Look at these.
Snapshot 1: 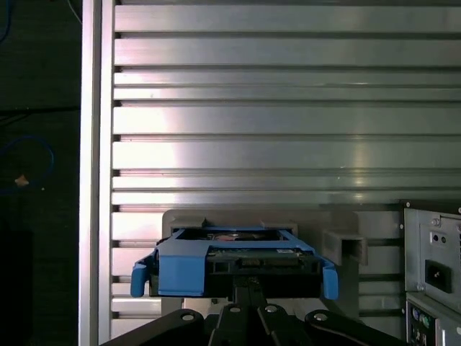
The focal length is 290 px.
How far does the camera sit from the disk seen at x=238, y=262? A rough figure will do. The disk seen at x=238, y=262 has a depth from the camera of 17 centimeters.
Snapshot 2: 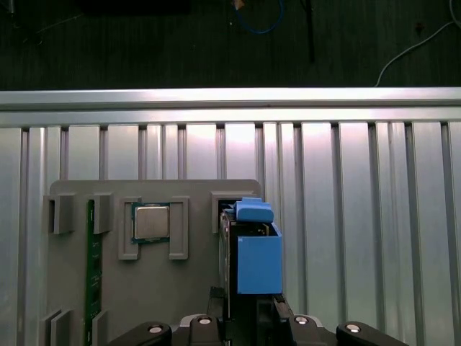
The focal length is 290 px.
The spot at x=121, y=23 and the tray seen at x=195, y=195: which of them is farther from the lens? Measured from the camera, the farther of the spot at x=121, y=23 and the tray seen at x=195, y=195 is the spot at x=121, y=23.
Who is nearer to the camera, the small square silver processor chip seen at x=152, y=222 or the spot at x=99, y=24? Depth-wise, of the small square silver processor chip seen at x=152, y=222 and the spot at x=99, y=24, the nearer is the small square silver processor chip seen at x=152, y=222.
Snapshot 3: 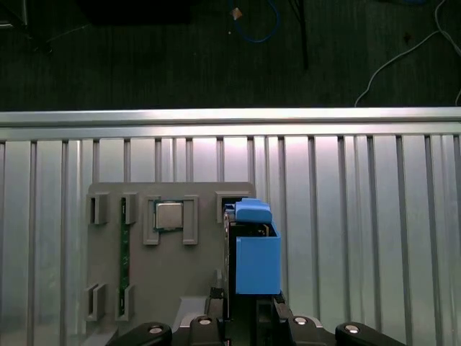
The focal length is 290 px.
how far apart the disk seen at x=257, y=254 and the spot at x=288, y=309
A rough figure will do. The vector from the disk seen at x=257, y=254 to the spot at x=288, y=309 has a length of 3 centimeters.
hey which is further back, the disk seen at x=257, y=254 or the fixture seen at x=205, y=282 Measured from the camera, the farther of the disk seen at x=257, y=254 and the fixture seen at x=205, y=282 is the fixture.
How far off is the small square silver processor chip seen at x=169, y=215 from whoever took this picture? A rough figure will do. The depth of the small square silver processor chip seen at x=169, y=215 is 34 centimeters.
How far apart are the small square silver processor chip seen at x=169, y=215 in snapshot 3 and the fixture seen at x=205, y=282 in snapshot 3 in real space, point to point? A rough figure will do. Between the small square silver processor chip seen at x=169, y=215 in snapshot 3 and the fixture seen at x=205, y=282 in snapshot 3, the distance is 9 centimeters.
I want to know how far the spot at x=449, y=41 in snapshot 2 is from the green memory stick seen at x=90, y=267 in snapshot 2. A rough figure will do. Measured point to point, the spot at x=449, y=41 in snapshot 2 and the green memory stick seen at x=90, y=267 in snapshot 2 are 152 centimeters apart.
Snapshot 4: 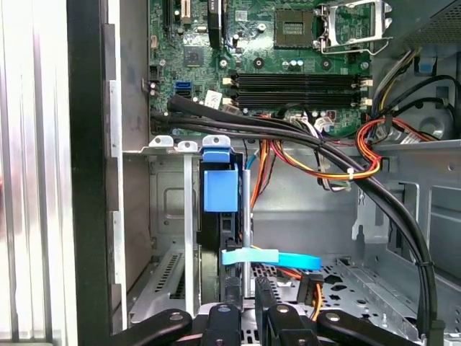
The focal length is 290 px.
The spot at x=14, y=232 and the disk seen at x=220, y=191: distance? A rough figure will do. The estimated distance from the disk seen at x=220, y=191 to the spot at x=14, y=232 is 30 centimeters.
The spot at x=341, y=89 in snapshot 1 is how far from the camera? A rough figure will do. The camera is separated from the spot at x=341, y=89 in snapshot 1 by 32 centimeters.
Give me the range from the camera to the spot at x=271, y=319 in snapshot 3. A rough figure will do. Along the camera's viewing axis, the spot at x=271, y=319 in snapshot 3 is 13 centimeters out.
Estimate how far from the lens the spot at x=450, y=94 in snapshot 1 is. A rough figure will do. The spot at x=450, y=94 in snapshot 1 appears at a camera distance of 32 centimeters.
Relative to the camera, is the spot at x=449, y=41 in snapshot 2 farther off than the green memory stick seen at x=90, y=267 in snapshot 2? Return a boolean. True
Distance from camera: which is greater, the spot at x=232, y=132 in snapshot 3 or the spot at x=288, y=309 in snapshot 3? Depth comparison of the spot at x=232, y=132 in snapshot 3 and the spot at x=288, y=309 in snapshot 3: the farther is the spot at x=232, y=132 in snapshot 3.
